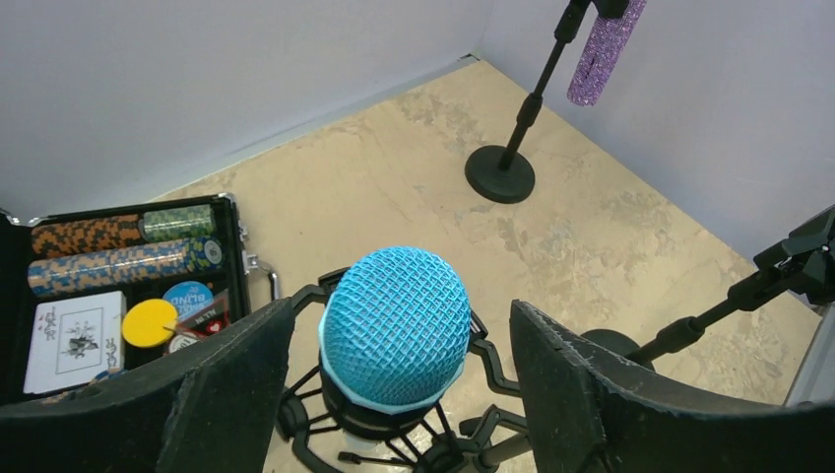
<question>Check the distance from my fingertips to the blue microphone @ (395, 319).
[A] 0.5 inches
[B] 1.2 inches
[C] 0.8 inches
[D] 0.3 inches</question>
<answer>B</answer>
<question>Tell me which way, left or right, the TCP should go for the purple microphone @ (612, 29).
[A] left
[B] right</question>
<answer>B</answer>
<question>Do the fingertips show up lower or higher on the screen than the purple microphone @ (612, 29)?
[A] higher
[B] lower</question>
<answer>B</answer>
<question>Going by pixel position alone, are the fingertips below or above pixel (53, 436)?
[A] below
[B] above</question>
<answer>B</answer>
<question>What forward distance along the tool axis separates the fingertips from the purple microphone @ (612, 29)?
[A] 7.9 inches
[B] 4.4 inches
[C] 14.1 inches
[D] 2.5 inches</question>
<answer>C</answer>
